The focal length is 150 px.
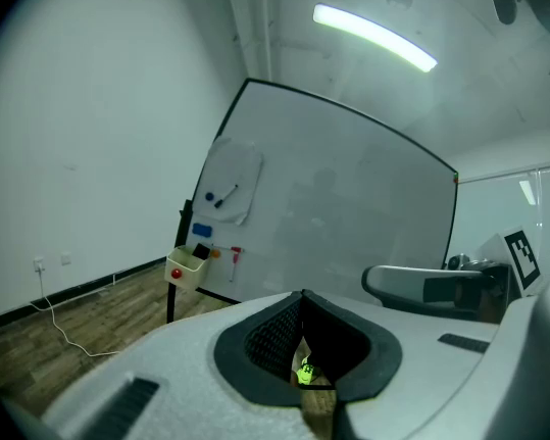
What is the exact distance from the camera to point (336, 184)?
524mm

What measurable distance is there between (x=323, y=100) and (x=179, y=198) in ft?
6.800

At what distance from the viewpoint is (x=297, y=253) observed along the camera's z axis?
1.759ft

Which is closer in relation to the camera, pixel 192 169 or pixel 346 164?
pixel 346 164

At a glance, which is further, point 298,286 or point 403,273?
point 298,286

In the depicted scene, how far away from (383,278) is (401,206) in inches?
23.41

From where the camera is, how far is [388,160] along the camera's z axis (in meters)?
0.509

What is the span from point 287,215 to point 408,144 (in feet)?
2.117

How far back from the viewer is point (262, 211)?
540mm

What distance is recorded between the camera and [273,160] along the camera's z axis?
0.534m

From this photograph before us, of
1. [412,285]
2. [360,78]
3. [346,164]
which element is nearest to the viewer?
[412,285]

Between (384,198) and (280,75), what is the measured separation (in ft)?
9.355

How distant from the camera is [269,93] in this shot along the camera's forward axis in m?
0.529

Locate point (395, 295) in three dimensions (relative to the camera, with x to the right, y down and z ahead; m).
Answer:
(0.097, 0.064, 0.098)

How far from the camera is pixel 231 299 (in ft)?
1.831

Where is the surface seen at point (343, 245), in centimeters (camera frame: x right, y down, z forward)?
(24.8, 9.5, 52.6)

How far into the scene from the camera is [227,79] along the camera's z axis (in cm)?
175.9

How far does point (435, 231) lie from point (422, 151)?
0.389 m

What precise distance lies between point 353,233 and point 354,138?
1.237ft

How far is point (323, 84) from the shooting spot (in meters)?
1.923

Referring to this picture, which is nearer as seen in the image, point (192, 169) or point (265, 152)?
point (265, 152)

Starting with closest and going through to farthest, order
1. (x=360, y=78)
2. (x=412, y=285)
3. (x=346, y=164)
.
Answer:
(x=412, y=285)
(x=346, y=164)
(x=360, y=78)

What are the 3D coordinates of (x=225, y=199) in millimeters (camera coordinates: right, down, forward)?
(-180, -72, 545)
